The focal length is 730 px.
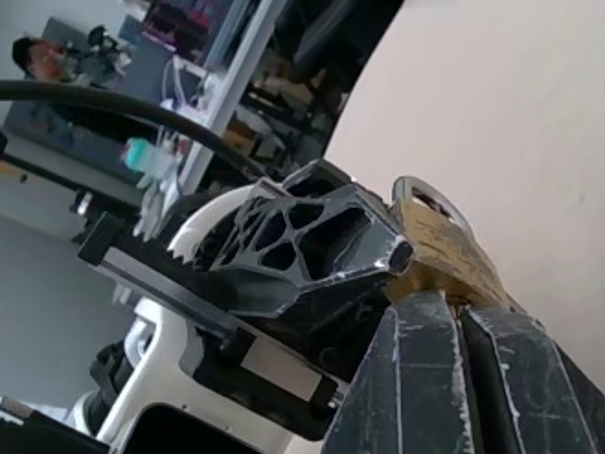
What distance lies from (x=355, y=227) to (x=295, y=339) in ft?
0.11

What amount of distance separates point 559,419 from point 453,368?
1.1 cm

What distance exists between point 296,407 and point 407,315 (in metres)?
0.10

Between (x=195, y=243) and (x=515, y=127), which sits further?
(x=515, y=127)

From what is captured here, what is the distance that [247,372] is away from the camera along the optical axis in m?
0.17

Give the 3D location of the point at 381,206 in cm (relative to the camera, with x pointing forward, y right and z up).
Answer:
(14.2, 1.6, 0.4)

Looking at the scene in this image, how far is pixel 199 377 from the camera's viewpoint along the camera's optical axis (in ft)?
0.56

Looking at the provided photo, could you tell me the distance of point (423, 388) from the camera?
6.7 centimetres

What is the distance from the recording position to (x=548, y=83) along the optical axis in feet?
1.17

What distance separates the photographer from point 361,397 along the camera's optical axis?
0.07m

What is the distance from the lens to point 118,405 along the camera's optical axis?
17.1cm

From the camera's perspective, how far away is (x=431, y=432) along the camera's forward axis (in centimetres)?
6.2

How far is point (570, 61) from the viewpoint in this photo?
1.135 ft

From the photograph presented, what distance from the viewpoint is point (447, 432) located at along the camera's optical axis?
0.204 feet

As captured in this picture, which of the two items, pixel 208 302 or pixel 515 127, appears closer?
pixel 208 302

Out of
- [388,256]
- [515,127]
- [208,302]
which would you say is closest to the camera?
[388,256]

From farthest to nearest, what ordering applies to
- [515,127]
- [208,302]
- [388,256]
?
[515,127] → [208,302] → [388,256]

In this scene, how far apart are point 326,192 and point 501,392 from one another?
0.329 feet

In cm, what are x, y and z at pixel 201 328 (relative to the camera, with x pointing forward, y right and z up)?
(16.8, -2.2, -2.3)

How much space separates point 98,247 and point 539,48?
0.971ft

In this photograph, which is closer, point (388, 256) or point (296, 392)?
point (388, 256)

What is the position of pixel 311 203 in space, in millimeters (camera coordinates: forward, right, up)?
(156, 2, 5)
